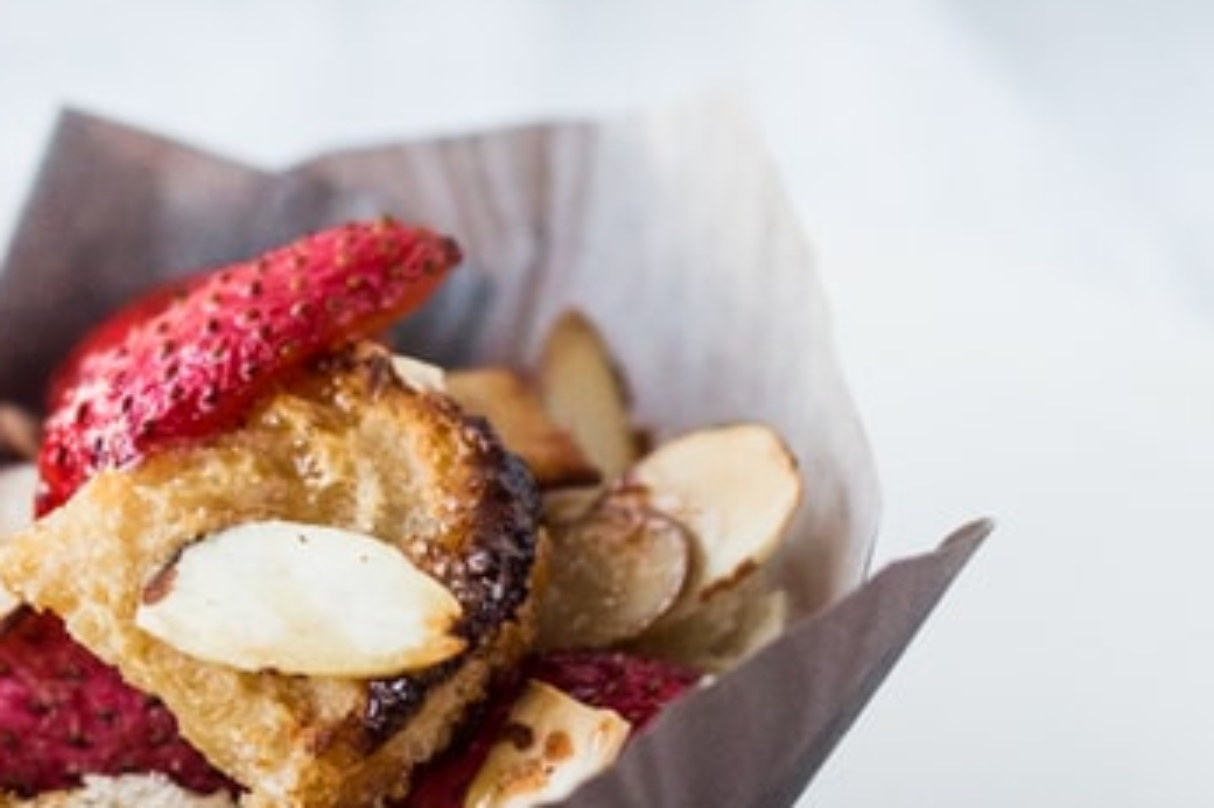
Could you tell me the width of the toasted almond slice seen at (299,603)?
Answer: 0.9 centimeters
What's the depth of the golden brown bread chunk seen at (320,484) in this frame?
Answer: 40.7 centimeters
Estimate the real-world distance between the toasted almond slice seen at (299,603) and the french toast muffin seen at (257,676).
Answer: 0.5 centimeters
